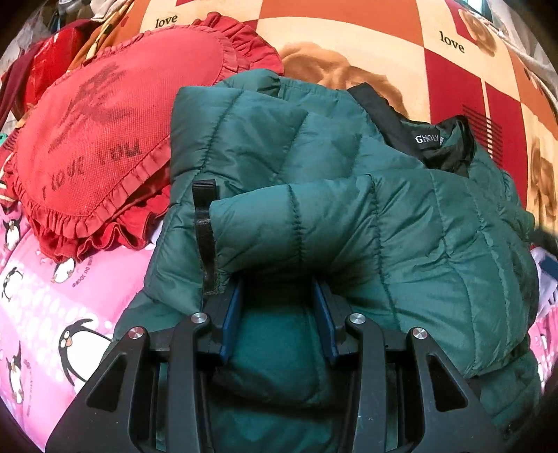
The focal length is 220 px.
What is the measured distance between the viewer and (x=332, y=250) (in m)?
0.102

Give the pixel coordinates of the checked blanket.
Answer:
(349,35)

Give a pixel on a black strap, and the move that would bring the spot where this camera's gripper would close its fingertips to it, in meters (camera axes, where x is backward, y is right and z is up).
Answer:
[204,230], offset (0.034, -0.033, 0.034)

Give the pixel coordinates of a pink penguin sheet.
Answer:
(52, 314)

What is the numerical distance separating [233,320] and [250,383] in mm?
30

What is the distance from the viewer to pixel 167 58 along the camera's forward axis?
17.0cm

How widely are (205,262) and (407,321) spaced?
0.382 ft

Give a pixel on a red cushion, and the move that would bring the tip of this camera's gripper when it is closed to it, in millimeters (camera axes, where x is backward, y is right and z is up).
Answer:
(105, 139), offset (-13, -164, 119)

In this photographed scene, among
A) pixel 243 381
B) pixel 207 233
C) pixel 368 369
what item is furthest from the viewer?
pixel 207 233

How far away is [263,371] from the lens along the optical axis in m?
0.077

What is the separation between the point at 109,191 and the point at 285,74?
0.245 meters

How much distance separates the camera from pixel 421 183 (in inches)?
4.81

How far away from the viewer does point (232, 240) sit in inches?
3.64

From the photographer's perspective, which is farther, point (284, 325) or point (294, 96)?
point (294, 96)

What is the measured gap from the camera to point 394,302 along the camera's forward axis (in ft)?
0.345

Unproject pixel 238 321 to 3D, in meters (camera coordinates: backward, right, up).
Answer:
(-0.091, -0.018, -0.043)

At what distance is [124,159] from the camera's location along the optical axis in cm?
15.5

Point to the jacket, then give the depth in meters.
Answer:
(349,227), 0.103 meters

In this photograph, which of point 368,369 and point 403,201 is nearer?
point 368,369

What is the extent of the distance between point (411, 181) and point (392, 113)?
3.89 inches

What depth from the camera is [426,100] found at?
20.5 cm

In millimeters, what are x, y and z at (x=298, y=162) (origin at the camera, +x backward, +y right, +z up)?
(-139, 14, 44)
